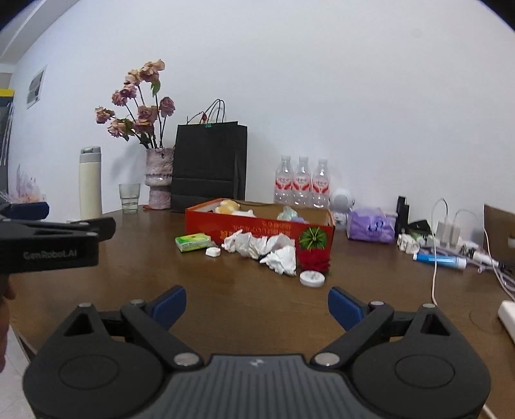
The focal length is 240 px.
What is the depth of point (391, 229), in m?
0.60
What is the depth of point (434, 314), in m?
0.07
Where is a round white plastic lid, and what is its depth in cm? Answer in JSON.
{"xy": [311, 279], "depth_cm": 36.9}
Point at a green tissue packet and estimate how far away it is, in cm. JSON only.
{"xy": [192, 242], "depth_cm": 46.7}
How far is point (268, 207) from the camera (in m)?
0.70
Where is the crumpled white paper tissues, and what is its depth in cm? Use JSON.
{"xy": [261, 247], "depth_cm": 42.8}
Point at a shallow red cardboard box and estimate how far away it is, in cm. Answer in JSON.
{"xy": [257, 227], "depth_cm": 49.0}
